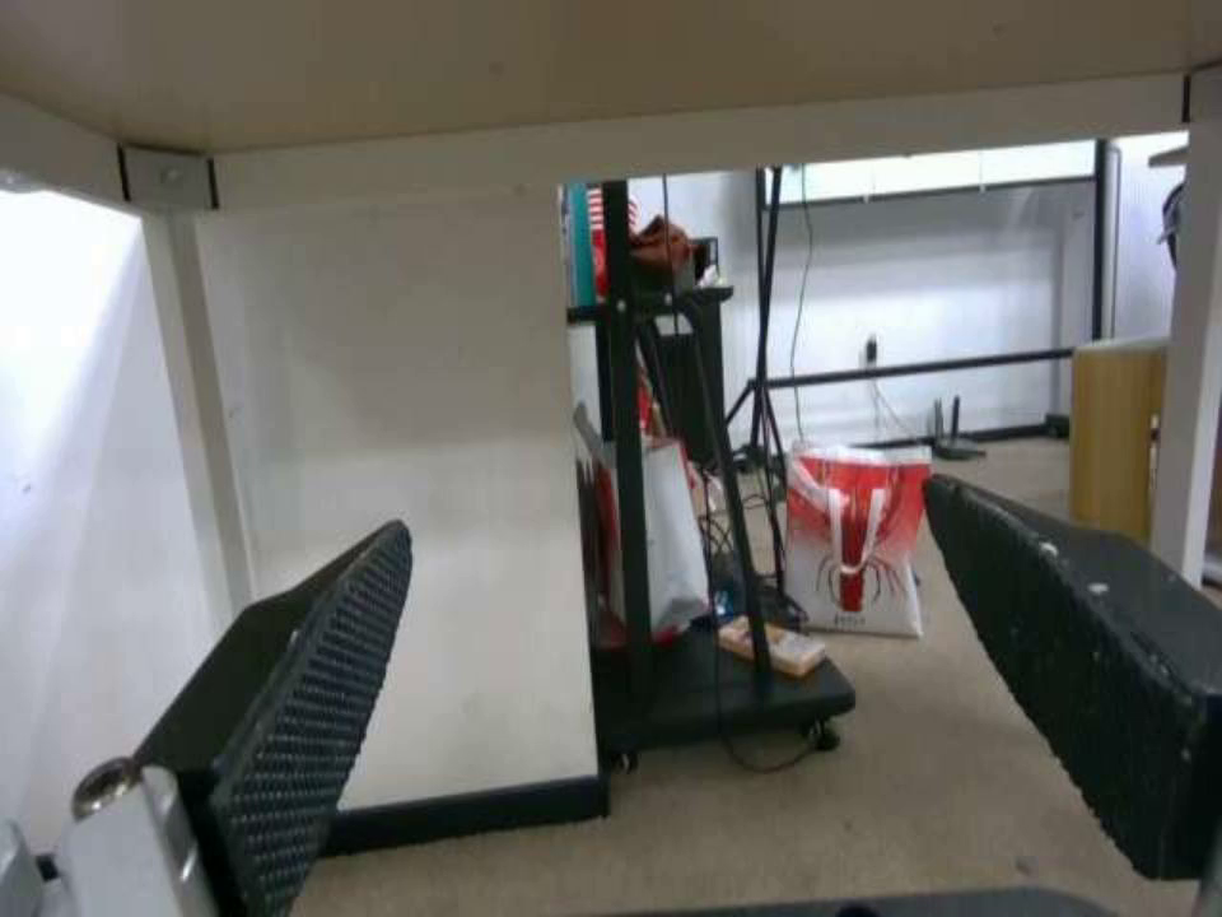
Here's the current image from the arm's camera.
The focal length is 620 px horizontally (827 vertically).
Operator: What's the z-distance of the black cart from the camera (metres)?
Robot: 1.08
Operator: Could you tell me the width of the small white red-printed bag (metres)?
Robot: 0.26
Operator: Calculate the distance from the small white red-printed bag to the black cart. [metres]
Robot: 0.44
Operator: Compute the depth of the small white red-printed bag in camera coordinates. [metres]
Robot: 1.32
